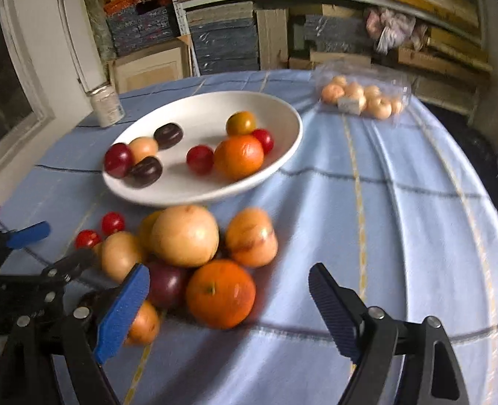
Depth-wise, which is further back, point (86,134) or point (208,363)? point (86,134)
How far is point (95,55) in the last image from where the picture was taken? 105.4 centimeters
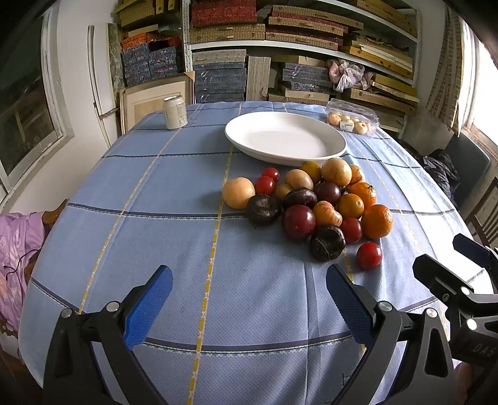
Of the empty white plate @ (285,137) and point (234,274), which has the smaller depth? point (234,274)
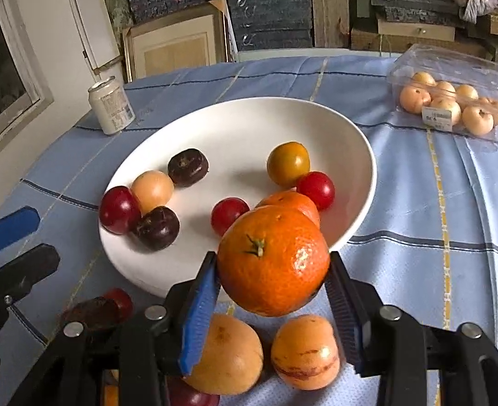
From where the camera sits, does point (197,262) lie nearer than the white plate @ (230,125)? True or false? true
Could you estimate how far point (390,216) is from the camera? 21.2 centimeters
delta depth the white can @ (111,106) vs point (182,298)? 31.5 centimeters
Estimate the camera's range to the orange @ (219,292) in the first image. 12.6 centimeters
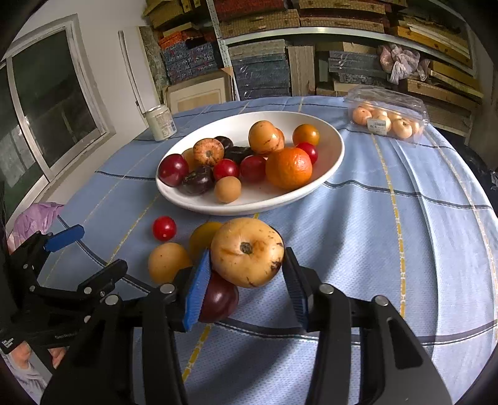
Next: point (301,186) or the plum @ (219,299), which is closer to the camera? the plum @ (219,299)
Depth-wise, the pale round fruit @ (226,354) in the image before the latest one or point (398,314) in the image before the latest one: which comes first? point (398,314) in the image before the latest one
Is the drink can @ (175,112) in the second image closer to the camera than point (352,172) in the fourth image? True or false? false
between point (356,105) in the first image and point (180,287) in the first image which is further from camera point (356,105) in the first image
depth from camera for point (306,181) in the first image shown 22.9 centimeters
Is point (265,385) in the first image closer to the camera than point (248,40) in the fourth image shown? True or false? true
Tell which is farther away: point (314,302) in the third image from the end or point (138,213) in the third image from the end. point (138,213) in the third image from the end
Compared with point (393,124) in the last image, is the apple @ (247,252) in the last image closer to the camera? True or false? true
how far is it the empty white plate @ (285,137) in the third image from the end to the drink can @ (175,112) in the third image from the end 29.3 centimeters
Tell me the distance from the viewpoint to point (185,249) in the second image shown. 21.3 centimeters
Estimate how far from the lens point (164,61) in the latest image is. 120.8 centimeters
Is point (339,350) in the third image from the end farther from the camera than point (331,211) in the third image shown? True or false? false
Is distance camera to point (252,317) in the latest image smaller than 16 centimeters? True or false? true
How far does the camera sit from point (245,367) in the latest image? 9.6 centimeters
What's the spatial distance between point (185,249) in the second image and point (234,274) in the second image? 6.7 centimeters
